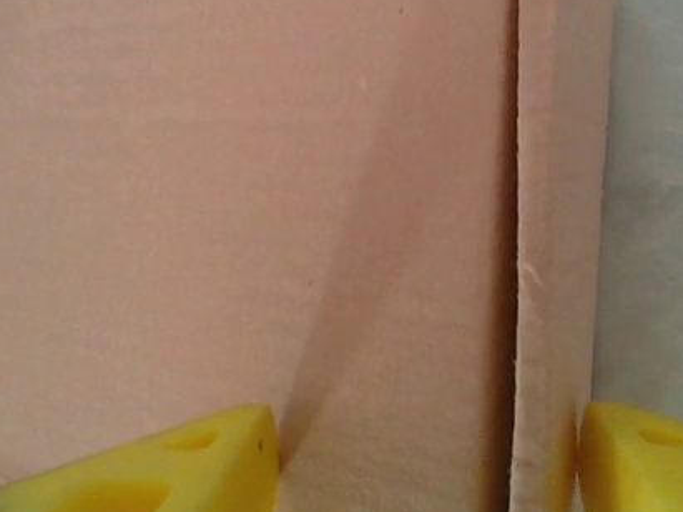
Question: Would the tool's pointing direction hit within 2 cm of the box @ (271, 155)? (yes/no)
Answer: No

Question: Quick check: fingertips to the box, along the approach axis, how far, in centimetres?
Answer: 2.6

